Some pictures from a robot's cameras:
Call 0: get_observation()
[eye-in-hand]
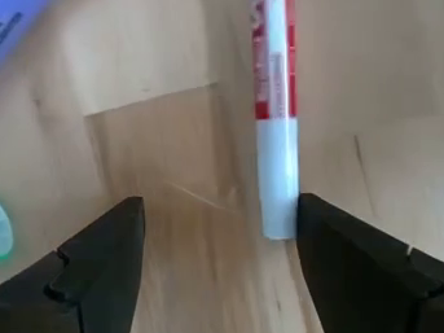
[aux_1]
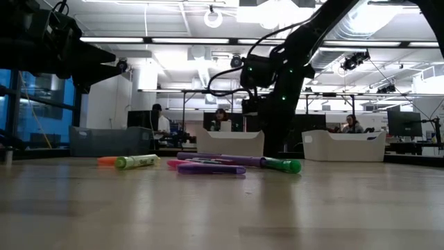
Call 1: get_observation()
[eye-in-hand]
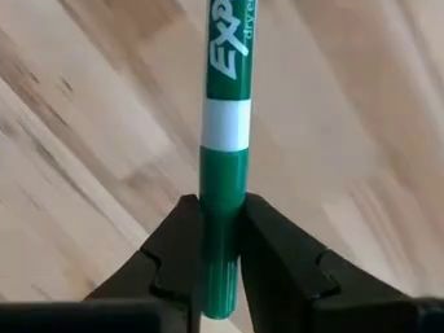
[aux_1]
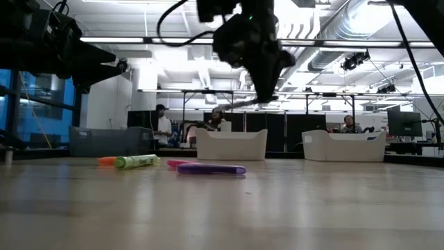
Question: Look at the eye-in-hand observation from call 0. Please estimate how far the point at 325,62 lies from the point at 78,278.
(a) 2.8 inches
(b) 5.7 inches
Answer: (a)

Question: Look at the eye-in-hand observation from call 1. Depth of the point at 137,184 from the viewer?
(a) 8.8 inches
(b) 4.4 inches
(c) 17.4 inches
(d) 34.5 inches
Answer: (a)

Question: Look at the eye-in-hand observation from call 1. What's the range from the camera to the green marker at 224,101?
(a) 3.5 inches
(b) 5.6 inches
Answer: (a)

